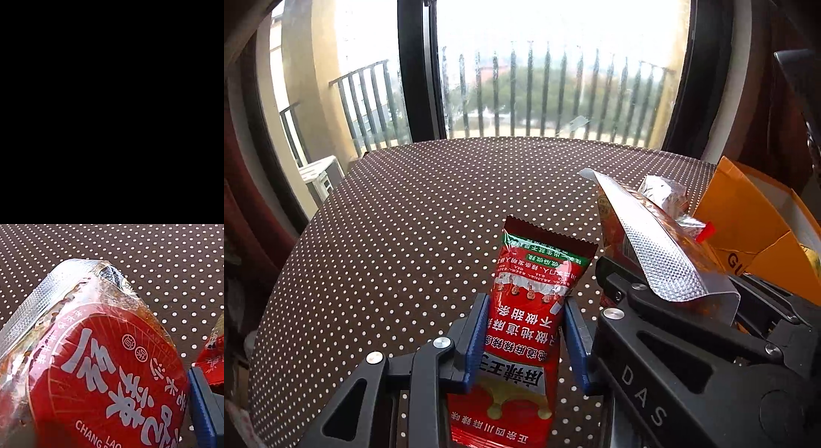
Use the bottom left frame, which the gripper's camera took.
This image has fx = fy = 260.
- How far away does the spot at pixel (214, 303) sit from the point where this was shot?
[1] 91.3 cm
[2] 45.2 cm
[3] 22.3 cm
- [3] 22.3 cm
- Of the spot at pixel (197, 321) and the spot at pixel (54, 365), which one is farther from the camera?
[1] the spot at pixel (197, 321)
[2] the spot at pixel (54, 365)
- [1] the spot at pixel (197, 321)
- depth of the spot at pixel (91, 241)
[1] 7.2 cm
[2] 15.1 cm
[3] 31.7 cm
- [3] 31.7 cm
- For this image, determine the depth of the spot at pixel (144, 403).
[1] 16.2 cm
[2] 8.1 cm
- [2] 8.1 cm
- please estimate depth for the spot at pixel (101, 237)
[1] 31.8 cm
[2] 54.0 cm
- [1] 31.8 cm
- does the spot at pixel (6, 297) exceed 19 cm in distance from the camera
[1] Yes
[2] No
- [1] Yes
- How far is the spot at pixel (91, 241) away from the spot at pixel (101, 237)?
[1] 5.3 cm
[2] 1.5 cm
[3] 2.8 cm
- [2] 1.5 cm
